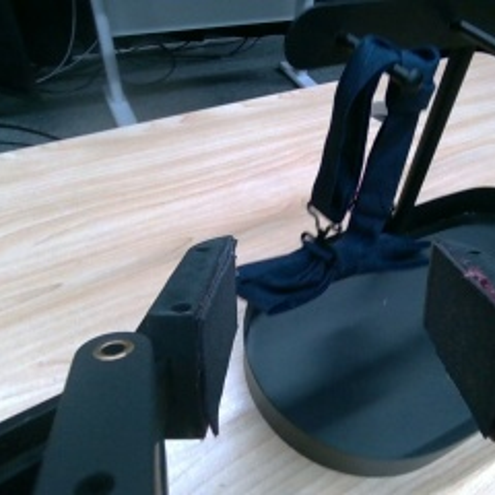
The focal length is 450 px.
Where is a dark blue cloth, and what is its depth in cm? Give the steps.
Position in the image: (283, 281)
Edges: (317, 295), (436, 67)
Size in pixels = sqrt((436 - 317)^2 + (295 - 67)^2) = 257 px
Actual size: about 10.6 cm
Distance = focal length * actual size / size in pixels = 450 * 10.6 / 257 = 18.6 cm
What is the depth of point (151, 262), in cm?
32.8
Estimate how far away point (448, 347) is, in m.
0.092
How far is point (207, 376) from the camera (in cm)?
7.7
